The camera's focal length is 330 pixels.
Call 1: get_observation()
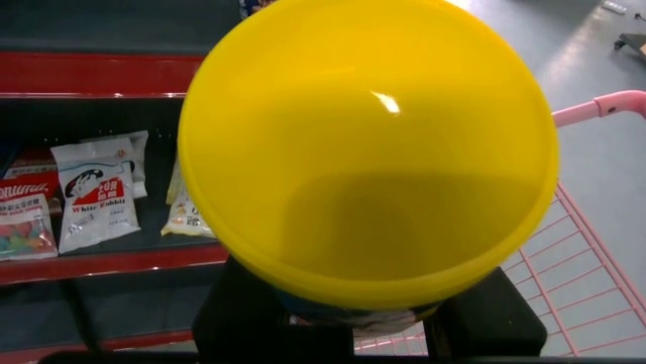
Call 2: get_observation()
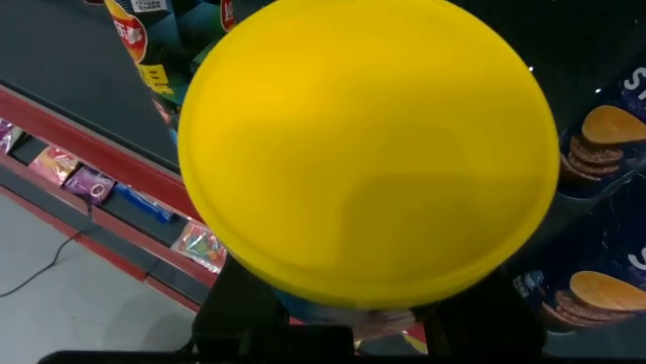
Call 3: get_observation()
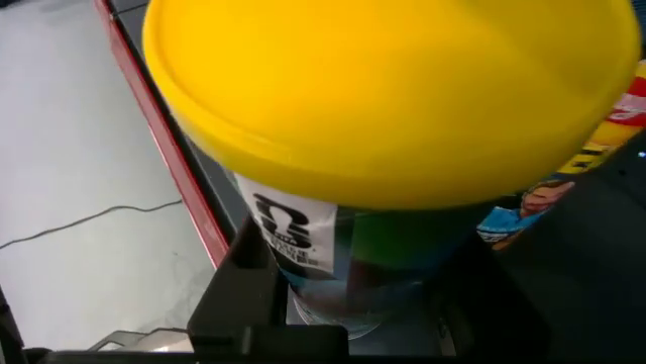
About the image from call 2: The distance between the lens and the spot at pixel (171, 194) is 31.8 cm.
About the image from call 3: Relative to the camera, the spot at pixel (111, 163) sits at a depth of 127.0 cm.
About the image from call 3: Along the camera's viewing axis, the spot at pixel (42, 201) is 118.3 cm out.
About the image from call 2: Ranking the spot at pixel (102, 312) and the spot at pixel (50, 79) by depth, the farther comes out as the spot at pixel (102, 312).
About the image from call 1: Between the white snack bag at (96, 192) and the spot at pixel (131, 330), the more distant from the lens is the spot at pixel (131, 330).
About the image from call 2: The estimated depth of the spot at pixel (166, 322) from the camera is 103.5 cm.
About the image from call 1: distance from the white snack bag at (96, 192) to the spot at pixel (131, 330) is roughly 44.4 cm
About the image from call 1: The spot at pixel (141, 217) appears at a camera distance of 63.0 cm.
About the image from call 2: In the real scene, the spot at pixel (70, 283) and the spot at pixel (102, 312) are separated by 16.7 cm, point to point.
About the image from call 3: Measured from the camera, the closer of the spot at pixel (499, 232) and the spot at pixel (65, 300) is the spot at pixel (499, 232).
